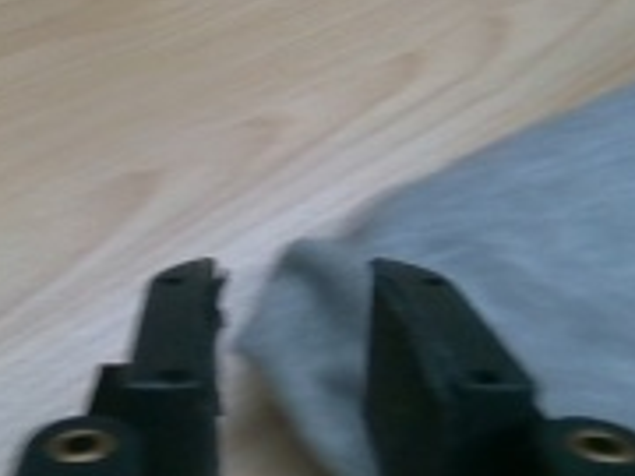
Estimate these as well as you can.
How far from point x=527, y=156 is point x=410, y=40? Give it in millimeters. No need to be exact.

The distance separating point x=410, y=40 and point x=527, y=156 is roughly 49 mm.

Which of the two, point x=432, y=167 or point x=37, y=312, is further from the camera?

Between point x=37, y=312 and point x=432, y=167, the one that lies farther from the camera is point x=432, y=167.

Determine the distance from point x=432, y=167 to point x=269, y=58. Give it in millimeters. No need to be exact.

A string stretched from point x=432, y=167 to point x=269, y=58 would measure 53 mm.

For this image, is point x=156, y=333 less than 60 mm away from the camera? (Y/N)

N

What's the distance from my viewpoint to point x=410, y=40? Give it in millimeters. No need to be exact.

Point x=410, y=40 sits 226 mm from the camera.

From this vantage point, how far off is point x=527, y=156? Give it in millimeters. No need to be exact.

From where the picture was taken, point x=527, y=156 is about 206 mm away.

How far does the camera sit from point x=269, y=58? Give it in millimeters. No need to be exact.

From the lens, point x=269, y=58 is about 212 mm away.

depth of point x=160, y=33
Give it in millimeters. No need to be exact.

The depth of point x=160, y=33 is 209 mm.

